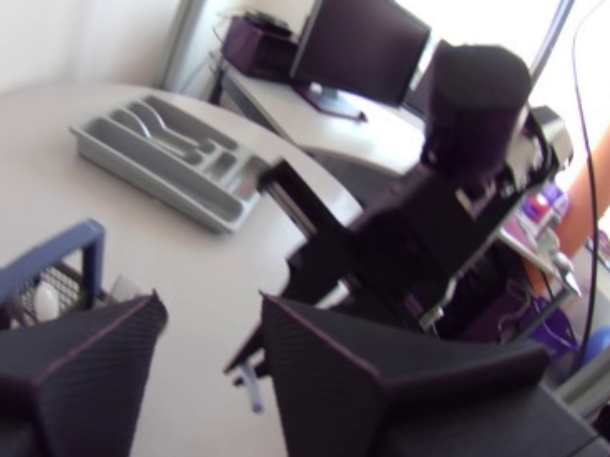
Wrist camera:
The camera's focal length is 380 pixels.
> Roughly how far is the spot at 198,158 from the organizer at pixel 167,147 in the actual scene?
0.08 meters
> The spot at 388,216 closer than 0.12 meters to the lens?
nope
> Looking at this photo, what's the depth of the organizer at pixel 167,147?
0.71 meters
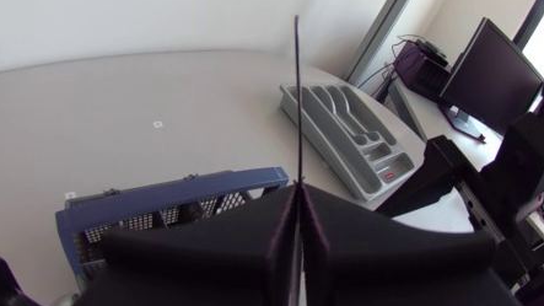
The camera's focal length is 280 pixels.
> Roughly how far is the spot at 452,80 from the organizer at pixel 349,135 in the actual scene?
0.79 meters
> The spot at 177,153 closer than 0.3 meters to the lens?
nope
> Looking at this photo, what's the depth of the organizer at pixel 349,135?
0.66 meters
